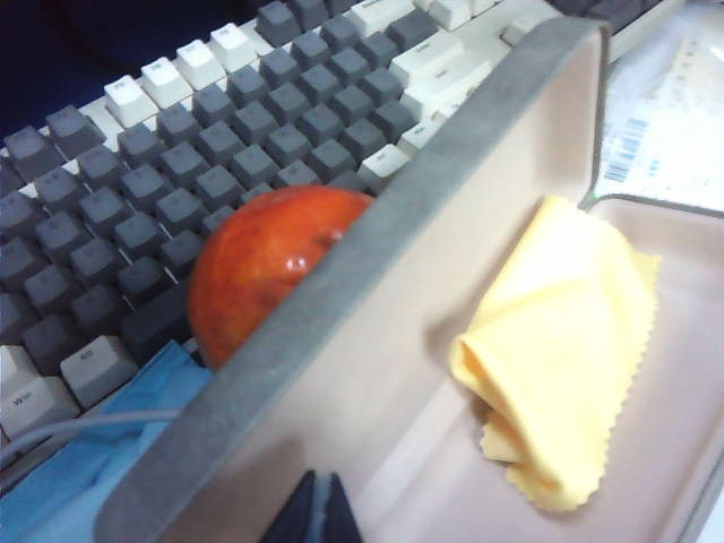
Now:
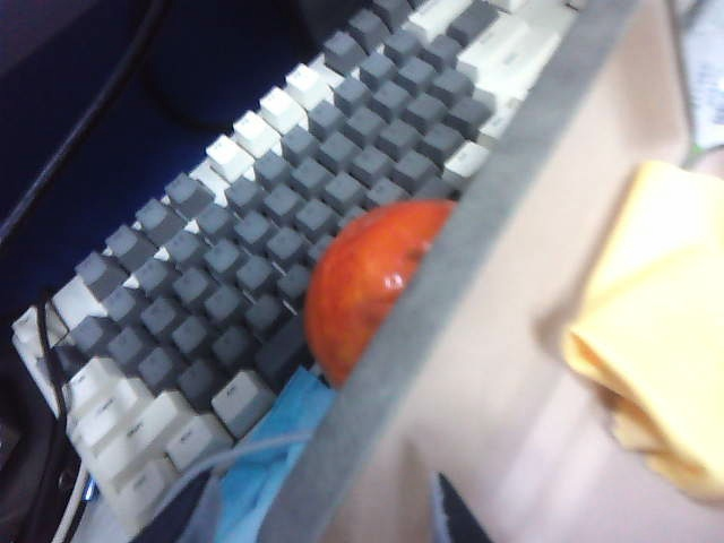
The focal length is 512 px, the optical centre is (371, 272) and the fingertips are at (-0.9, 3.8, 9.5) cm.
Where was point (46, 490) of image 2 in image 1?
out of view
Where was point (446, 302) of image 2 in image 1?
[353, 290]
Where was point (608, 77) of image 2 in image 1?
[537, 106]
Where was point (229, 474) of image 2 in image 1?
[68, 446]
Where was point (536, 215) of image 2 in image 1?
[454, 223]
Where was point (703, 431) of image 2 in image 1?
[563, 449]
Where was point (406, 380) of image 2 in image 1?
[300, 363]
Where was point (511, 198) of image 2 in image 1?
[434, 199]
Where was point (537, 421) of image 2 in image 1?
[413, 423]
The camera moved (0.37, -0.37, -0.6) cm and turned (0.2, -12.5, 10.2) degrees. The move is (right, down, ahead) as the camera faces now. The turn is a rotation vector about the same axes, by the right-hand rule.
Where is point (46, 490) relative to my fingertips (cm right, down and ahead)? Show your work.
Match in image 1: out of view, so can't triangulate
Estimated depth ≈ 23.1 cm
Right of the camera = (x − centre x) × depth / focal length = (46 − 371) × 23.1 / 512 = -14.7 cm
Down from the camera = (y − centre y) × depth / focal length = (490 − 272) × 23.1 / 512 = 9.8 cm
Offset = (right, down, depth) − fingertips = (-14.7, 9.8, 23.1) − (-0.9, 3.8, 9.5) = (-13.8, 6.0, 13.6) cm
Would closing now pinch that exact spot? no
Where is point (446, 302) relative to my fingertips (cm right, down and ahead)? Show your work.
Match in image 1: (353, 290)
Lens distortion: small
Without the rotation = (353, 290) rotated by (-0.2, 12.5, -10.2) degrees = (469, 285)
Disparity in x = 469 − 446 = 23 px
Pixels from centre = 469 − 371 = 98 px
Depth = (focal length × move right − pixels from centre × move ahead) / disparity = (512 × 0.37 − 98 × (-0.6)) / 23 = (189.44 − (-58.8)) / 23 = 248.24 / 23 = 10.8 cm
Right of the camera = (x − centre x) × depth / focal length = (446 − 371) × 10.8 / 512 = 1.6 cm
Down from the camera = (y − centre y) × depth / focal length = (302 − 272) × 10.8 / 512 = 0.6 cm
Offset = (right, down, depth) − fingertips = (1.6, 0.6, 10.8) − (-0.9, 3.8, 9.5) = (2.5, -3.2, 1.3) cm
Would closing now pinch that exact spot? no
